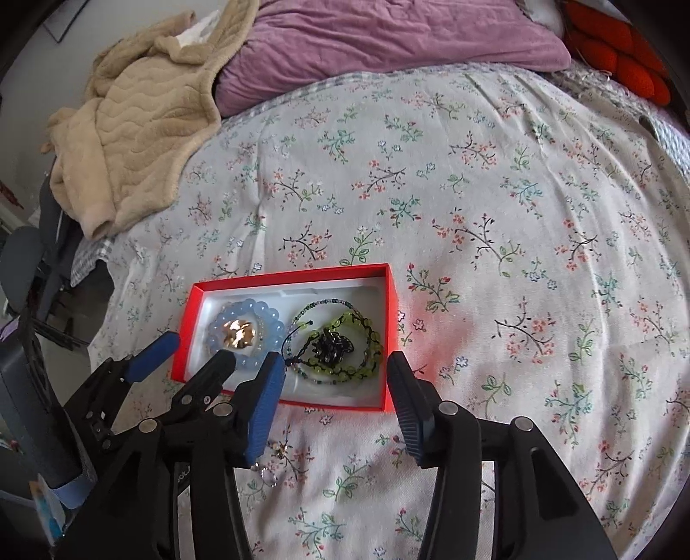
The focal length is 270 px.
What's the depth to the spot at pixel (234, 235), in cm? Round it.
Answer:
It's about 31 centimeters away.
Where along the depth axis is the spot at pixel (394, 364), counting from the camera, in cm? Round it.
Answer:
Roughly 10 centimeters.
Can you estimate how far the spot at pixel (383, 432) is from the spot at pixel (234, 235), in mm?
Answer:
Estimated: 272 millimeters.
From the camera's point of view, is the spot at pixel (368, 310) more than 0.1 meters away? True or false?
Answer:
true
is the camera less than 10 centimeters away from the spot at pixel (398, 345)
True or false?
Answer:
false
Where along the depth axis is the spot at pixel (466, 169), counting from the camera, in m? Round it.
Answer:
Looks like 0.23 meters.
